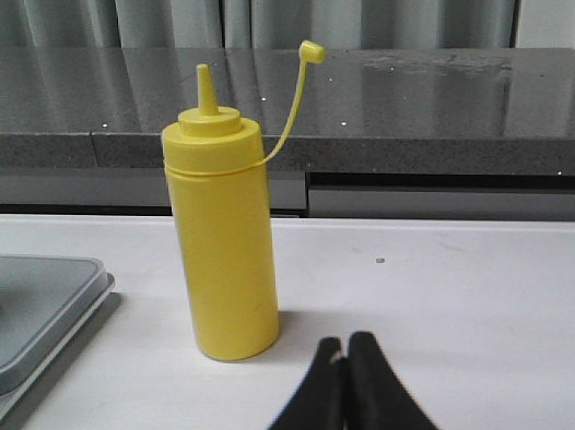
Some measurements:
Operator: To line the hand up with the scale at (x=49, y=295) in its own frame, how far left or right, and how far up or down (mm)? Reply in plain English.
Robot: Aligning the claw with the scale at (x=49, y=295) in the gripper frame takes 228 millimeters left and 119 millimeters down.
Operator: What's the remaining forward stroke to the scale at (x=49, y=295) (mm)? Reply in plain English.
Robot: Along the tool axis, the scale sits beyond the tool tip by 265 millimeters.
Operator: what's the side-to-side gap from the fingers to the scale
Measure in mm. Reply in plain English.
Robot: The lateral shift required before the jaws line up with the scale is 228 millimeters left.
